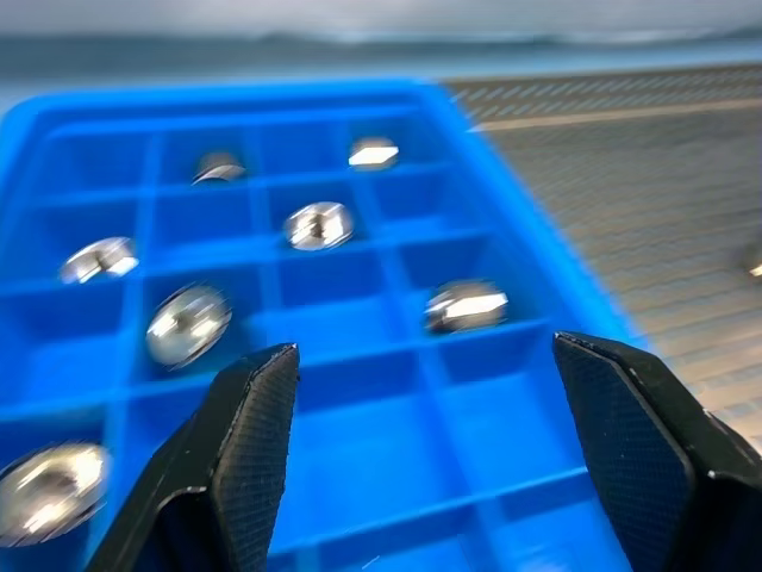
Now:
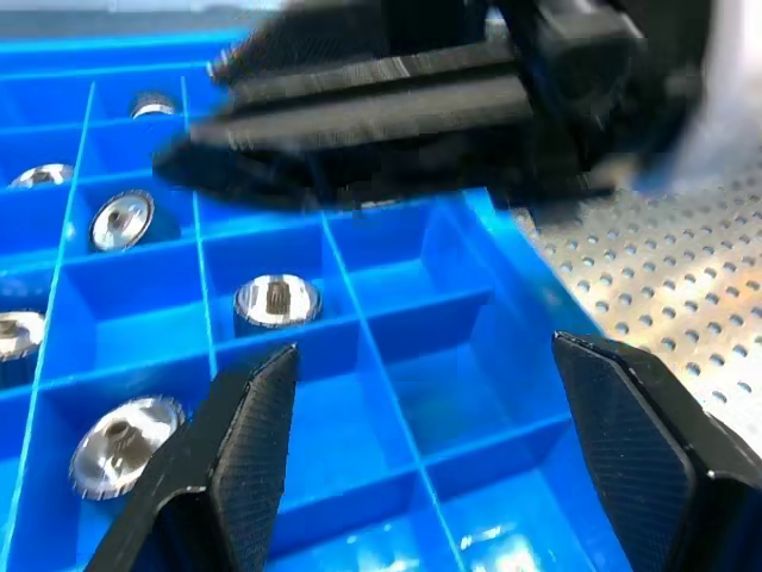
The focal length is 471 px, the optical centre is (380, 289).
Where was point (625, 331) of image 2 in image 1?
hidden
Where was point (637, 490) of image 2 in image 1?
on the gripper
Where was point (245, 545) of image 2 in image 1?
on the gripper
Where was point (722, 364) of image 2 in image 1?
out of view
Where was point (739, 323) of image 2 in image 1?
out of view
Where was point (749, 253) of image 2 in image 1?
out of view
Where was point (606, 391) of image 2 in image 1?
on the gripper
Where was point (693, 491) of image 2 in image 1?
on the gripper
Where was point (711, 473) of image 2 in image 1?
on the gripper
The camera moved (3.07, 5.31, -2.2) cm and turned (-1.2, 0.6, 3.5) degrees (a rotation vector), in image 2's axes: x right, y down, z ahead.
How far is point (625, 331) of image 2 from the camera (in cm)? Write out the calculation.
In image 1: hidden, so can't triangulate
Depth by eye ≈ 22.2 cm
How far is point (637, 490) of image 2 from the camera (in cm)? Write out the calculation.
In image 1: it moves with the camera, so can't triangulate
Depth by eye ≈ 7.2 cm
